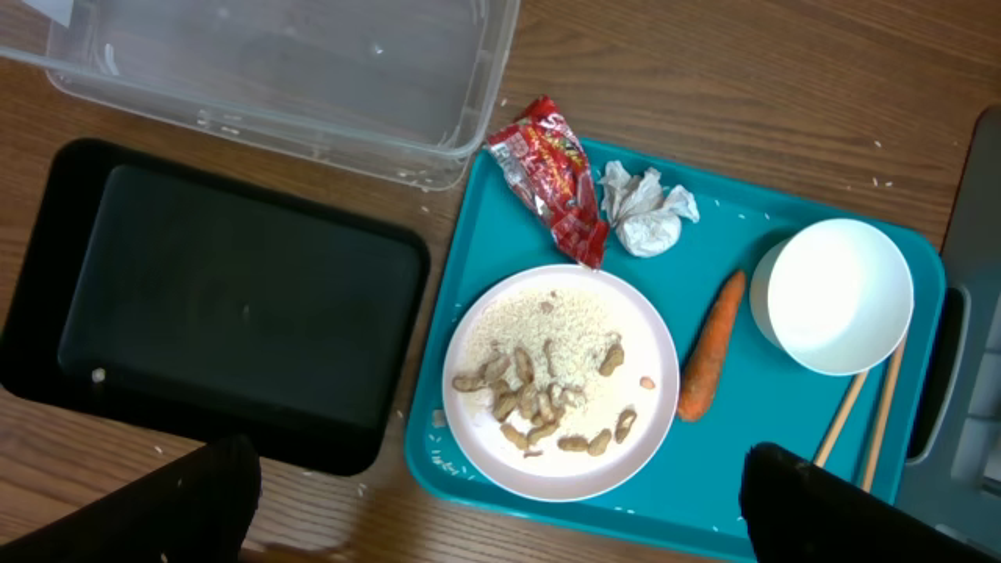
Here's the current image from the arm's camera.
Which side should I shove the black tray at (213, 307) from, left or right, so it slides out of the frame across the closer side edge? right
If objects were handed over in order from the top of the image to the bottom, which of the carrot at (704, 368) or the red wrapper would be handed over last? the carrot
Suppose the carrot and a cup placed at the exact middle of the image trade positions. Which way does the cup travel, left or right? right
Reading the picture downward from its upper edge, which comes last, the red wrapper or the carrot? the carrot
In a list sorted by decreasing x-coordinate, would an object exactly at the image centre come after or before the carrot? after
